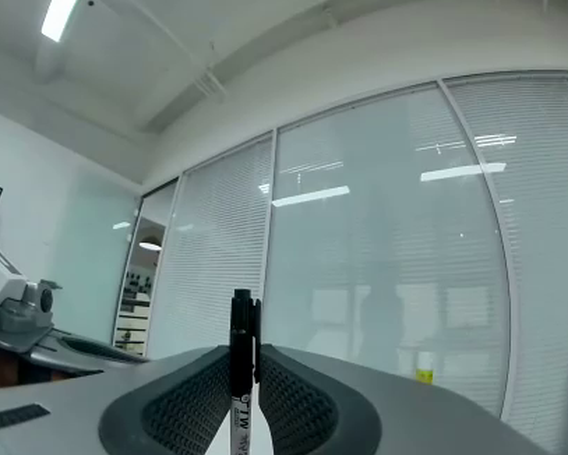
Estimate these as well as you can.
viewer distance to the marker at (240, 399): 0.3 feet
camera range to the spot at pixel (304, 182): 3.8 feet
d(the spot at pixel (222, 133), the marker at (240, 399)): 6.4 feet
